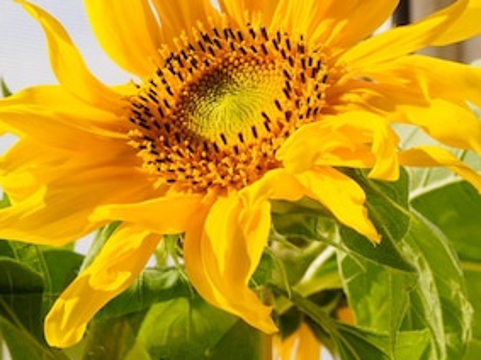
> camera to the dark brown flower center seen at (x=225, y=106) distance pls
31.0 in
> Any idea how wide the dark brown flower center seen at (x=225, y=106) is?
2.5 in
